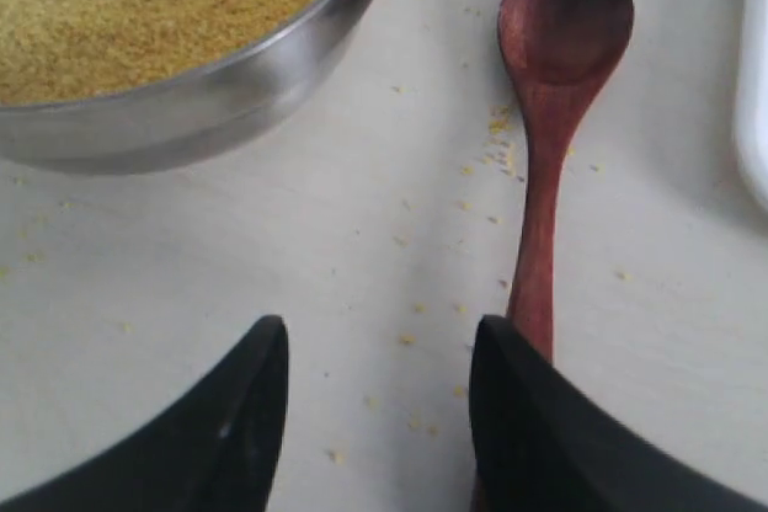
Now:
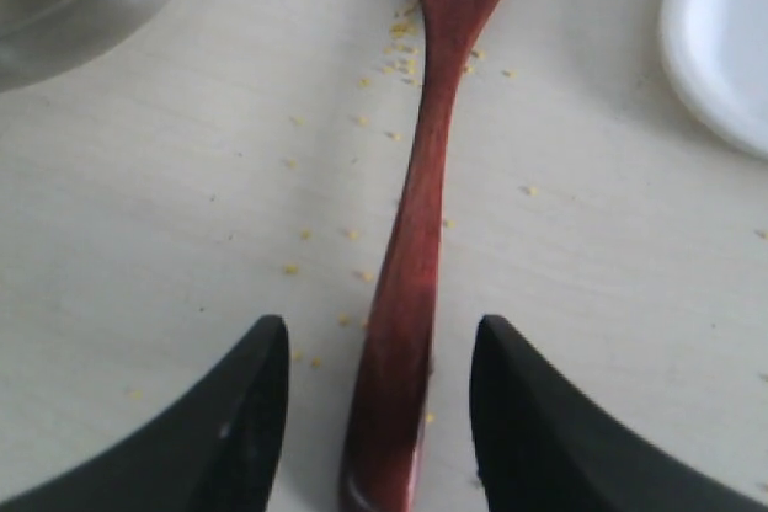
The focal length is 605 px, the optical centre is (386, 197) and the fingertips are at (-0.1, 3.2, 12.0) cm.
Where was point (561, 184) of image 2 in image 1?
[651, 271]
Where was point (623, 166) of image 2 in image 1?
[706, 258]
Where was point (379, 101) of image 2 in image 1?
[481, 188]
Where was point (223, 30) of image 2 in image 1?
[341, 121]
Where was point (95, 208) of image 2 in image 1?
[228, 277]
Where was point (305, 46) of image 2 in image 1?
[413, 137]
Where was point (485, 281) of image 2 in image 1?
[588, 359]
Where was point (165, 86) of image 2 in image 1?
[290, 169]
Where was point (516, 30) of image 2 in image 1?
[601, 130]
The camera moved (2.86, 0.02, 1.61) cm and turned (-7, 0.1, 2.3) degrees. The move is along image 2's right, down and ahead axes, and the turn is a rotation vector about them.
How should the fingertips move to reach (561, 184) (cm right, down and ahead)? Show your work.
Match in image 1: (651, 271)
Lens distortion: small
Without the rotation = (651, 271) rotated by (7, -0.1, -2.3) degrees = (649, 186)
Disparity in x = 649 - 561 = 88 px
Pixels from centre = 649 - 386 = 263 px
Depth = (focal length · move right - pixels from centre · move ahead) / disparity = (605 · 2.86 - 263 · 1.61) / 88 = (1730.3 - 423.43) / 88 = 1306.87 / 88 = 14.9 cm
Right of the camera = (x - centre x) · depth / focal length = (561 - 386) · 14.9 / 605 = 4.3 cm
Down from the camera = (y - centre y) · depth / focal length = (184 - 197) · 14.9 / 605 = -0.3 cm
Offset = (right, down, depth) - fingertips = (4.3, -0.3, 14.9) - (-0.1, 3.2, 12.0) = (4.4, -3.5, 2.9) cm
Between the fingers? no
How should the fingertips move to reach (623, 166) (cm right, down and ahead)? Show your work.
Match in image 1: (706, 258)
Lens distortion: small
Without the rotation = (706, 258) rotated by (7, -0.1, -2.3) degrees = (704, 171)
Disparity in x = 704 - 623 = 81 px
Pixels from centre = 704 - 386 = 318 px
Depth = (focal length · move right - pixels from centre · move ahead) / disparity = (605 · 2.86 - 318 · 1.61) / 81 = (1730.3 - 511.98) / 81 = 1218.32 / 81 = 15.0 cm
Right of the camera = (x - centre x) · depth / focal length = (623 - 386) · 15.0 / 605 = 5.9 cm
Down from the camera = (y - centre y) · depth / focal length = (166 - 197) · 15.0 / 605 = -0.8 cm
Offset = (right, down, depth) - fingertips = (5.9, -0.8, 15.0) - (-0.1, 3.2, 12.0) = (6.0, -4.0, 3.0) cm
Between the fingers? no
